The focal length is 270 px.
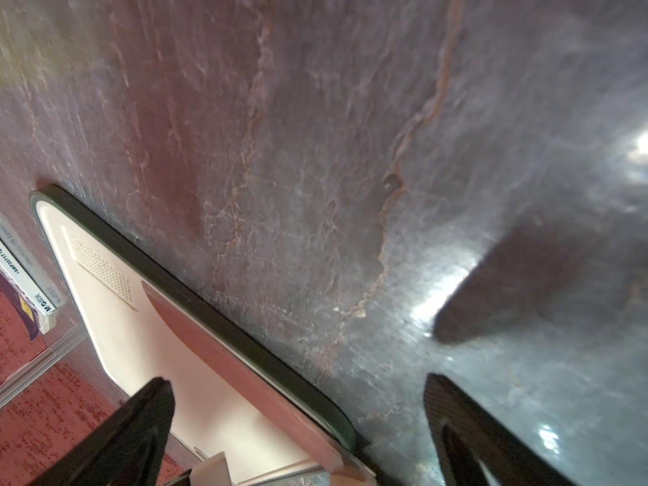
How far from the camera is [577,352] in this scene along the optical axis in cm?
8.8

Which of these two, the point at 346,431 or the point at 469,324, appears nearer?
the point at 469,324

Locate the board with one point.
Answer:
(111, 320)

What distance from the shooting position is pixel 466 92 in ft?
0.210

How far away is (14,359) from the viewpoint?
60.6 cm

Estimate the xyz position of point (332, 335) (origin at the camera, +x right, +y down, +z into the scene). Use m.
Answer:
(0.003, 0.041, 0.132)

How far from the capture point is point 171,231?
14.0 centimetres

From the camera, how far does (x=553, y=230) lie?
0.073m

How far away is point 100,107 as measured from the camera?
112 millimetres

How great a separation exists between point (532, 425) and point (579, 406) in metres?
0.020

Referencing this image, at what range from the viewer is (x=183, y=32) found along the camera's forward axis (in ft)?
0.262

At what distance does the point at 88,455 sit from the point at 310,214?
8.5 cm

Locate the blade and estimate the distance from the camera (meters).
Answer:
(213, 345), 0.169 meters

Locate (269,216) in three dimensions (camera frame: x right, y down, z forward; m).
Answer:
(-0.022, -0.010, 0.107)

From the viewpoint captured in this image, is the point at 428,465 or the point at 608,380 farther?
the point at 428,465

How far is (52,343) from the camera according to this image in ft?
2.089

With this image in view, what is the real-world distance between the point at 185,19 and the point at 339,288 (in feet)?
0.328

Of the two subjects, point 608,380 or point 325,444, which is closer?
point 608,380

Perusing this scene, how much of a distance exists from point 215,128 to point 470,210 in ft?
0.281
